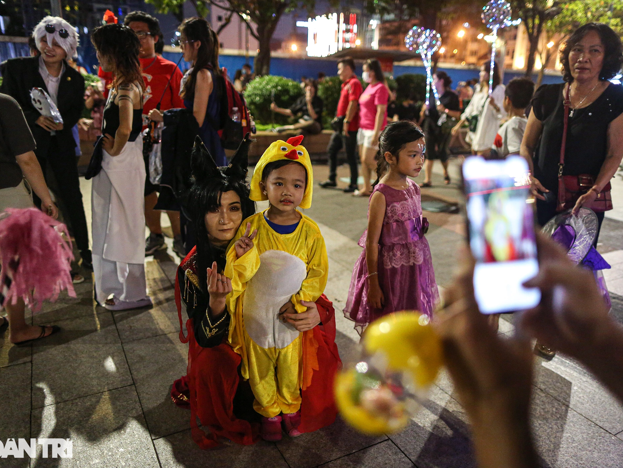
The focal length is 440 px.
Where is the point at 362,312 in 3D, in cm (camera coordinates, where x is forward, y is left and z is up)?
(257, -30, -46)

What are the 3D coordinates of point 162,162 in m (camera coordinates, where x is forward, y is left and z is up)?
(3.83, 1.28, 0.61)

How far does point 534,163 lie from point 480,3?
19874 millimetres

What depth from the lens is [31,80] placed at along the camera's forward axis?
359cm

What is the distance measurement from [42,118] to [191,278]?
2.45 meters

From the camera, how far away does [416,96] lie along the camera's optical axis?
8338 millimetres

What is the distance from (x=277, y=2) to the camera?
13.2 metres

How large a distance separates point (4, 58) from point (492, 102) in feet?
30.6

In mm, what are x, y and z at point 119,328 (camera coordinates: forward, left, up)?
(3256, 1402, -685)

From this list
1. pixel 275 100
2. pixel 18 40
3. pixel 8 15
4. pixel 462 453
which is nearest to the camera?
pixel 462 453

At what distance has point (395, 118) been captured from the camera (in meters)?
9.05

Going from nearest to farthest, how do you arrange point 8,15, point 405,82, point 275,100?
point 8,15, point 275,100, point 405,82

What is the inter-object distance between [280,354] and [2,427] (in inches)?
58.0

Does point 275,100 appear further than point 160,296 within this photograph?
Yes

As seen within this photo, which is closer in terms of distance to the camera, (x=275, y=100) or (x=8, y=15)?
(x=8, y=15)

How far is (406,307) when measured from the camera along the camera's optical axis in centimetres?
254

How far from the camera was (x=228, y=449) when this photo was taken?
85.3 inches

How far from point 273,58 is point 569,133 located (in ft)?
67.3

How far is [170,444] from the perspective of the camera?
2188mm

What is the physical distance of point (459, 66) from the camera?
26385 mm

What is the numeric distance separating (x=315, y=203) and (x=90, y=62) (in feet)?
40.3

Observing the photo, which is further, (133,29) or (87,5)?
(87,5)

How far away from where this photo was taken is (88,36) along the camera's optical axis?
14.8m
